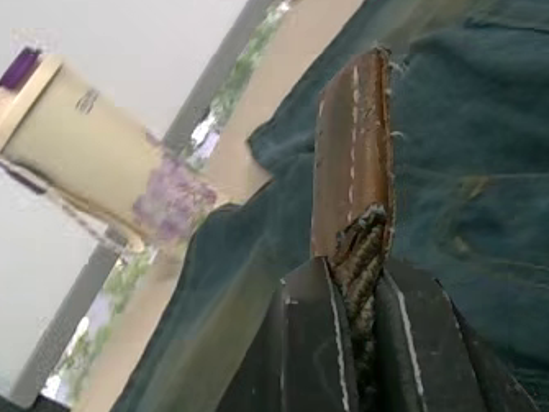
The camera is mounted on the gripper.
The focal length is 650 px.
[INFO] the point at (76, 125) camera depth (centimeters): 46
[INFO] the belt at pixel (351, 163) depth value (centimeters): 10
[INFO] the point at (528, 173) observed depth (centimeters): 22
[INFO] nearer of the point at (184, 94) and the point at (46, 375): point at (46, 375)
[INFO] the point at (472, 169) range from camera (centimeters): 25
[INFO] more distant: the point at (394, 18) or the point at (531, 64): point at (394, 18)
